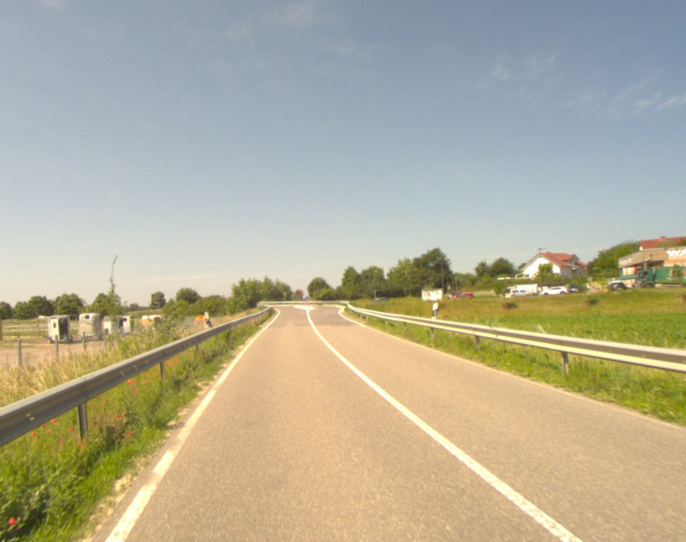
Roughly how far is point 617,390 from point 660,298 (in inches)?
2854

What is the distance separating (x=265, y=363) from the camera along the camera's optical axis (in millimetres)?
12525

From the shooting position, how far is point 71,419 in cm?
445

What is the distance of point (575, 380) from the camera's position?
9.11 m

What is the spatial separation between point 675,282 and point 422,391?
82894 millimetres

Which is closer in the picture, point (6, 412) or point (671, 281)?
point (6, 412)

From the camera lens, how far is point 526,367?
10.6m

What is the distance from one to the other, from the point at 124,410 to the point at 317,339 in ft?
43.2

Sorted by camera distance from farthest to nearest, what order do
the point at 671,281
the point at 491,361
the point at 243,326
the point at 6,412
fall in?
the point at 671,281
the point at 243,326
the point at 491,361
the point at 6,412

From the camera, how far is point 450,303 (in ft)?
259

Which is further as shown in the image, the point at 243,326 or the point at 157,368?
the point at 243,326

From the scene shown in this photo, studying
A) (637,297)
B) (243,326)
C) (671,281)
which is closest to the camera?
(243,326)

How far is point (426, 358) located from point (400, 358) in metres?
0.69

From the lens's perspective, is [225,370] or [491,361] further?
[491,361]

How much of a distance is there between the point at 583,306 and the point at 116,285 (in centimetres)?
6614

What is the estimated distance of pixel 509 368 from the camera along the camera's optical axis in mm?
10979

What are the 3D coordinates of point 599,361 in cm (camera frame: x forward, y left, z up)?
(853, -407, -151)

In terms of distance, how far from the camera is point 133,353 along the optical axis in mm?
14815

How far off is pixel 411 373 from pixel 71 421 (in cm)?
792

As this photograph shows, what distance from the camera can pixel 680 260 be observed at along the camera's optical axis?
84.6 metres

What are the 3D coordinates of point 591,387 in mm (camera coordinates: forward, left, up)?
(8217, -3825, -1883)

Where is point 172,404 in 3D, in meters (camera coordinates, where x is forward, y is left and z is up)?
(6.69, 2.63, -2.02)

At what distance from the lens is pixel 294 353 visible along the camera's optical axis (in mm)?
14911
